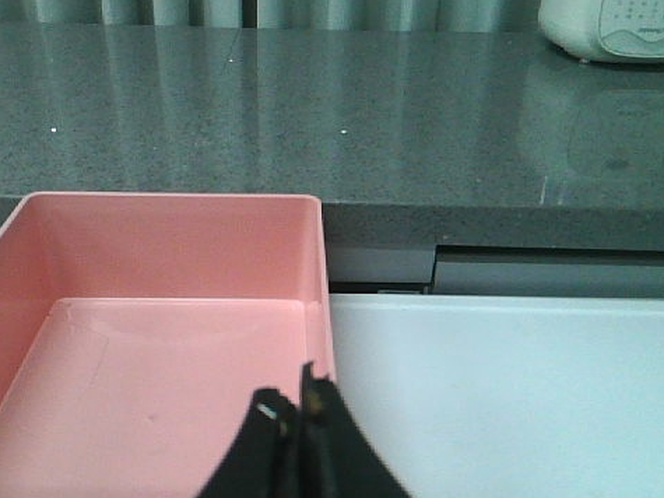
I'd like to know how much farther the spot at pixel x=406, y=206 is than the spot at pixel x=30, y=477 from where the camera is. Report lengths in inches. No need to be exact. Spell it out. six inches
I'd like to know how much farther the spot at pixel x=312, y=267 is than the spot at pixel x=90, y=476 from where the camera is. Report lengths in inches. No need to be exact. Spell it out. four inches
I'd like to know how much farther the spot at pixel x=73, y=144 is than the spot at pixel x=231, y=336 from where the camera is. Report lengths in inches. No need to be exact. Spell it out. four inches
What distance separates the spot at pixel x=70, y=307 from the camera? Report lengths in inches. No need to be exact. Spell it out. twenty-three inches
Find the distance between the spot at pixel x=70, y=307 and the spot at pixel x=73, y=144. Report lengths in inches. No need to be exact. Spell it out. seven inches
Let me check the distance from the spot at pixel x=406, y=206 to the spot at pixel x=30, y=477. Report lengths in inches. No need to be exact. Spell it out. fourteen inches
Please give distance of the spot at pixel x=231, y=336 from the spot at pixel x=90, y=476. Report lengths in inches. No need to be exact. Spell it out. seven inches
